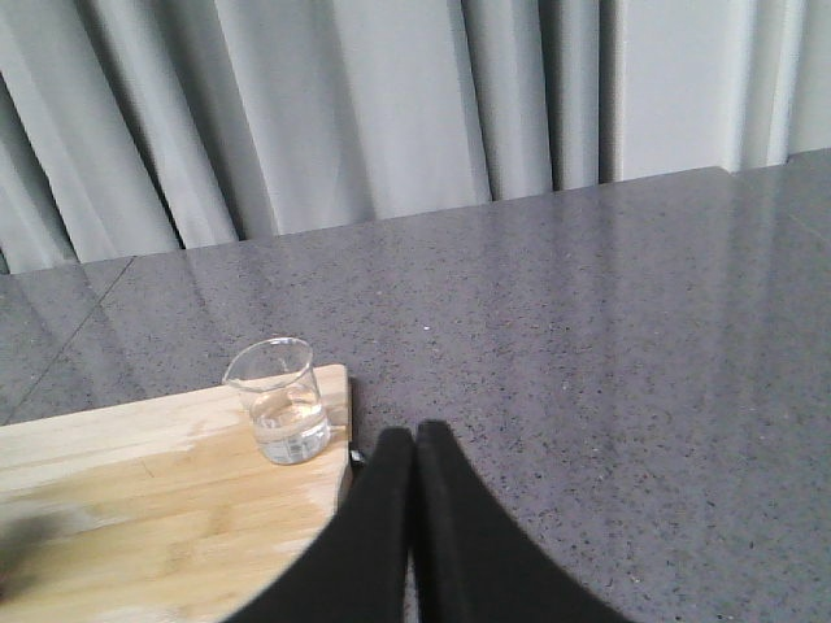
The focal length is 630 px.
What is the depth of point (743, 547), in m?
0.31
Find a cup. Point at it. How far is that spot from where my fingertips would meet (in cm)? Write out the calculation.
Where the fingertips would meet: at (424, 470), depth ≈ 11.7 cm
Cup: at (273, 375), depth ≈ 37.4 cm
Ahead = object depth − fingertip depth = 37.4 − 11.7 = 25.7 cm
Right of the fingertips ≈ -8.7 cm
Down from the fingertips ≈ 1.4 cm
Distance = √(ahead² + right² + down²) = √(25.7² + (-8.7)² + 1.4²) = 27.2 cm
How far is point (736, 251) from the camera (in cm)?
55.3
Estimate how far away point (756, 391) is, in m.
0.40
